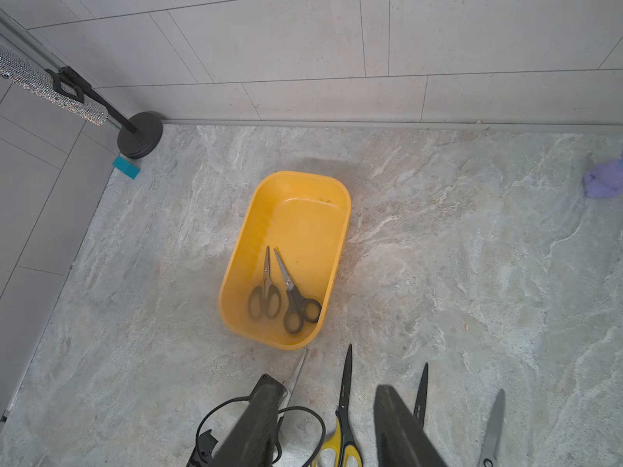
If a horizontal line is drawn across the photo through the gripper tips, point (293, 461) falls below it.
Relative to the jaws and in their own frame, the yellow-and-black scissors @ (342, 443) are 2 centimetres to the right, 30 centimetres down and 15 centimetres forward.
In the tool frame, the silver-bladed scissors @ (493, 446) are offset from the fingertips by 21 centimetres to the right, 26 centimetres down and 13 centimetres forward.
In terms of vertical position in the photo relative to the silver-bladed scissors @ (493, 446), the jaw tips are further up.
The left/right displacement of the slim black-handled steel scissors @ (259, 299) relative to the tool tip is 12 centimetres to the left.
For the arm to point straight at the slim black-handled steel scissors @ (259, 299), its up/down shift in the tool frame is 19 centimetres down.
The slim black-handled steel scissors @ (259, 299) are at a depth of 45 centimetres.
